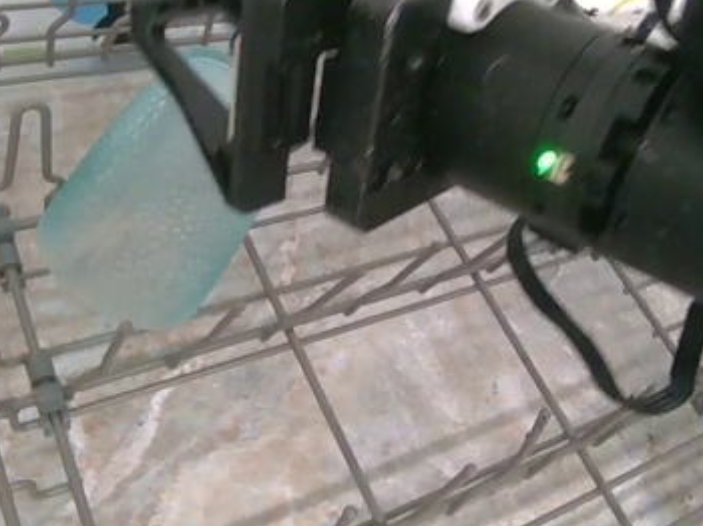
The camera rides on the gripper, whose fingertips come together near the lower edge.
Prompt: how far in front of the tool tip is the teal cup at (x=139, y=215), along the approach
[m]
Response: The teal cup at (x=139, y=215) is 0.174 meters ahead.

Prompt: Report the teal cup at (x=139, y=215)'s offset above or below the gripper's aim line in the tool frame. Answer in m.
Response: The gripper should go 0.040 meters down.

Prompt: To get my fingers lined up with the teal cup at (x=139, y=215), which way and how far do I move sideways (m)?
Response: Looks like 0.076 meters to the left.

